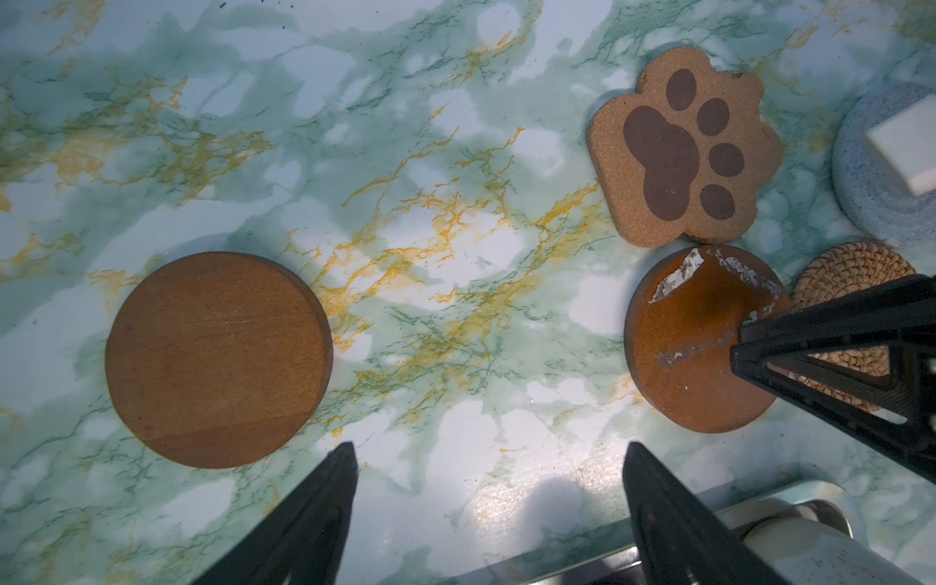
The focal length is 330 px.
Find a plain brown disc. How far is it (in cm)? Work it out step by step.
Position in the image: (217, 360)
Edge pixels: (142, 282), (294, 434)
Size in the image = √((294 - 142)² + (434 - 282)²) = 215 px
Physical size ≈ 11.0 cm
Distance from the camera = focal length · physical size / size in the image = 330 · 11.0 / 215 = 16.9 cm
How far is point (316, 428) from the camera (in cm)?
19.1
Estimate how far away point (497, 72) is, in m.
0.20
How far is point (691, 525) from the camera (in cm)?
6.5
